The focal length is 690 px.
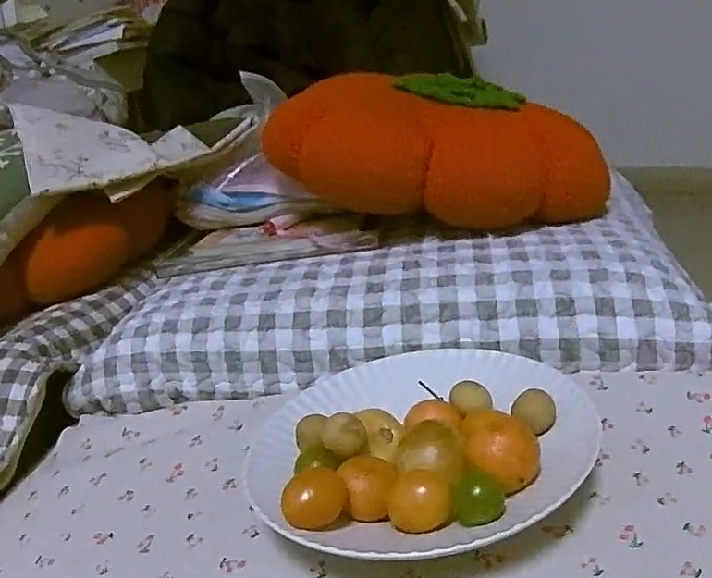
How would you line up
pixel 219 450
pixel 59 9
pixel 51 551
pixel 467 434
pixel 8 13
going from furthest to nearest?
pixel 59 9 > pixel 8 13 > pixel 219 450 > pixel 51 551 > pixel 467 434

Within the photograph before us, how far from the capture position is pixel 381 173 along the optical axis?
2.029ft

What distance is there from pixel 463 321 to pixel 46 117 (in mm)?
553

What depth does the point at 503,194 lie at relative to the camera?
0.611 meters

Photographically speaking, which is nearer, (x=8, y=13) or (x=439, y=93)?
(x=439, y=93)

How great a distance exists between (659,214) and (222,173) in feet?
5.403

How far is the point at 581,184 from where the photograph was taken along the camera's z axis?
63.9 cm

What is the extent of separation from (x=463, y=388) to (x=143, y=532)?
0.233 m

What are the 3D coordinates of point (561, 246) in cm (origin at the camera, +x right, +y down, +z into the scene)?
(17.7, -4.1, 58.3)

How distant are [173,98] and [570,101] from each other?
1.495m

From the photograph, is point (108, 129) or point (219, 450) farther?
point (108, 129)

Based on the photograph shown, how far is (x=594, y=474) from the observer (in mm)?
396

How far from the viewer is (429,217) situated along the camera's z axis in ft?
2.348

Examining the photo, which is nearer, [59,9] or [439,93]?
[439,93]

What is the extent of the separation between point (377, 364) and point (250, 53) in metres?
0.977

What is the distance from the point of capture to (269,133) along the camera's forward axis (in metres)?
0.714

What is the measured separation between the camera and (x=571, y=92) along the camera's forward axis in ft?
7.275

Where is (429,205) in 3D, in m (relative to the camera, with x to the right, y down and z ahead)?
(0.066, -0.077, 0.628)

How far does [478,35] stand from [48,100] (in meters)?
0.826

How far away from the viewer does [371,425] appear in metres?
0.404

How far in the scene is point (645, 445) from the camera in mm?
411

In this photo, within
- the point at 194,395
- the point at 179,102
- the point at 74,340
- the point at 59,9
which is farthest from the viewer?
the point at 59,9

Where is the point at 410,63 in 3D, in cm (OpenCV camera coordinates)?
(8.5, -38.8, 113.0)
